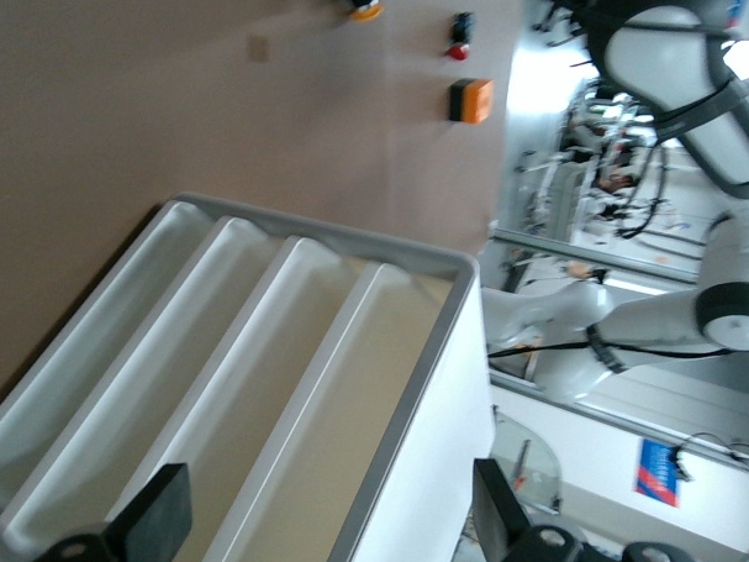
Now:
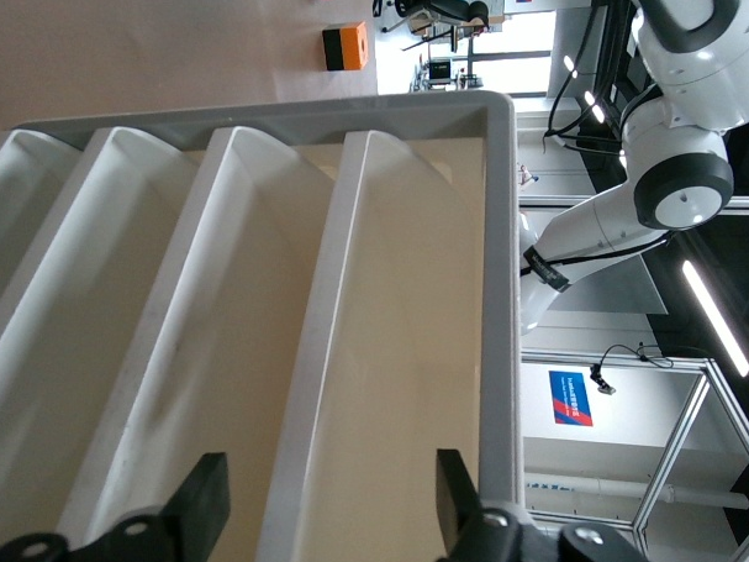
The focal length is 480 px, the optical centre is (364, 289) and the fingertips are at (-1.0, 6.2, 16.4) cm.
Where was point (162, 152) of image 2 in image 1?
[258, 235]
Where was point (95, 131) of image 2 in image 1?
[221, 217]
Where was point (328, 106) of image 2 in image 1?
[363, 238]
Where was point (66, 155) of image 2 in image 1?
[203, 220]
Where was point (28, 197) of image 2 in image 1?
[176, 244]
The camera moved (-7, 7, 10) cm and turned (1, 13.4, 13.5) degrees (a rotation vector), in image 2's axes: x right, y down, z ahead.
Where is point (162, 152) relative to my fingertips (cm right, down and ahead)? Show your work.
Same point in image 1: (258, 235)
Lens distortion: small
With the camera's turn undone = (258, 235) rotated by (-1, -13.4, -13.5) degrees = (123, 282)
Shift in y = 282 - 152 = 130 px
Pixels from centre = 282 - 289 = -7 px
Depth = (focal length · move down - pixels from centre · move ahead) / shift = (480 · 7 - (-7) · 10) / 130 = (3360 - (-70)) / 130 = 3430 / 130 = 26.4 cm
Right of the camera = (x - centre x) · depth / focal length = (162 - 364) · 26.4 / 480 = -11.1 cm
Down from the camera = (y - centre y) · depth / focal length = (152 - 289) · 26.4 / 480 = -7.5 cm
Offset = (right, down, depth) - fingertips = (-11.1, -7.5, 26.4) - (-1.0, 6.2, 16.4) = (-10.1, -13.7, 10.0) cm
Would closing now pinch that exact spot? no
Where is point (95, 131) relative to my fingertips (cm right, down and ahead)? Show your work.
Same point in image 1: (221, 217)
Lens distortion: small
With the camera's turn undone = (221, 217) rotated by (-1, -13.4, -13.5) degrees = (74, 271)
Shift in y = 271 - 131 = 140 px
Pixels from centre = 271 - 289 = -18 px
Depth = (focal length · move down - pixels from centre · move ahead) / shift = (480 · 7 - (-18) · 10) / 140 = (3360 - (-180)) / 140 = 3540 / 140 = 25.3 cm
Right of the camera = (x - centre x) · depth / focal length = (95 - 364) · 25.3 / 480 = -14.2 cm
Down from the camera = (y - centre y) · depth / focal length = (131 - 289) · 25.3 / 480 = -8.3 cm
Offset = (right, down, depth) - fingertips = (-14.2, -8.3, 25.3) - (-1.0, 6.2, 16.4) = (-13.2, -14.5, 8.9) cm
Would closing now pinch that exact spot? no
